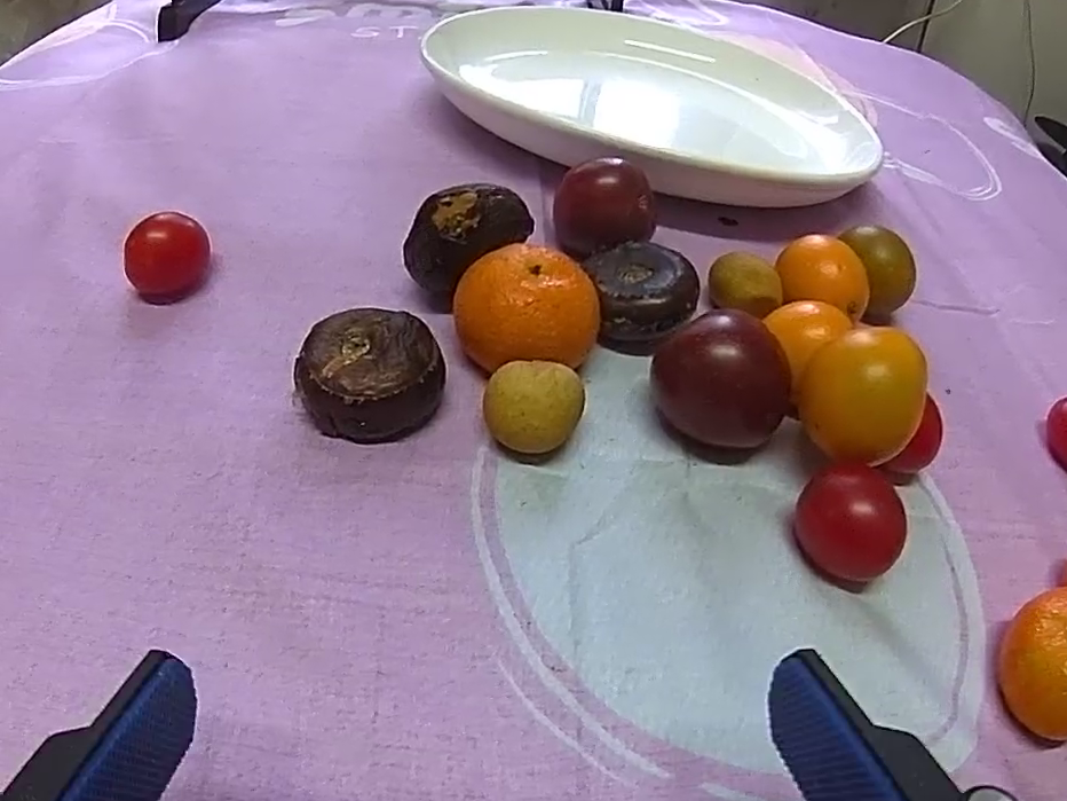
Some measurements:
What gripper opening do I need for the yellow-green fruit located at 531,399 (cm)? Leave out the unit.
2.6
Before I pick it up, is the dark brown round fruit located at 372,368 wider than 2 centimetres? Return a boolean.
true
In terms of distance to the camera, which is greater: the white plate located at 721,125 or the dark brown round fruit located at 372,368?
white plate
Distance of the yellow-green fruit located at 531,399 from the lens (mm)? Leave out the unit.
182
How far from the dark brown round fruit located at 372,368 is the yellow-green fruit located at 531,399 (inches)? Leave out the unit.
1.7
